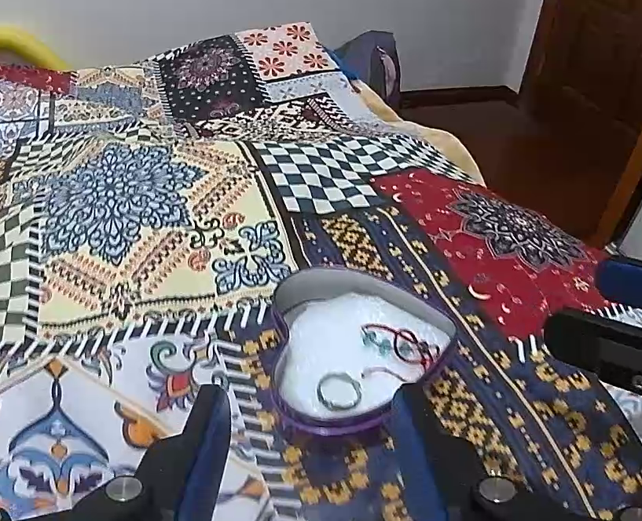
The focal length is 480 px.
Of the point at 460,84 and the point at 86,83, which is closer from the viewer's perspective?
the point at 86,83

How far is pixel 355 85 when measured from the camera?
2.357ft

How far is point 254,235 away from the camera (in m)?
0.320

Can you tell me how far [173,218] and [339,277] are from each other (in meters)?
0.124

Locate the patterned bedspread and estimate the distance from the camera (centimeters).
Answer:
[123, 211], 31.6 centimeters

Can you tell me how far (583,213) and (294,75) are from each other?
4.250 feet

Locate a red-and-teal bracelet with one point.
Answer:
(402, 348)

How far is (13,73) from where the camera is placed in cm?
55.9

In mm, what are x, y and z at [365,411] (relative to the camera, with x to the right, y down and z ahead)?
(20, 66, 203)

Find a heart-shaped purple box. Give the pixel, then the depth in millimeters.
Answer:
(359, 352), 245 millimeters

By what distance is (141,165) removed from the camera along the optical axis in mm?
350

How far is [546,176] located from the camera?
1.691 m

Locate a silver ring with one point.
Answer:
(339, 391)

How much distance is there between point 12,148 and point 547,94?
2.054m

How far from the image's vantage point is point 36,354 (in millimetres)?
233

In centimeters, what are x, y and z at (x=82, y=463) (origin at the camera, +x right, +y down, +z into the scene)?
(-10.8, 9.2, 18.6)

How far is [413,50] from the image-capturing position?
1.730 metres

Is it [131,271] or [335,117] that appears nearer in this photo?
[131,271]

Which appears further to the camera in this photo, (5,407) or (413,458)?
(5,407)

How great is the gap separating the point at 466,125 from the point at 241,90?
1.453 metres

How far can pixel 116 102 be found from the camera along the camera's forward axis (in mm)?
633
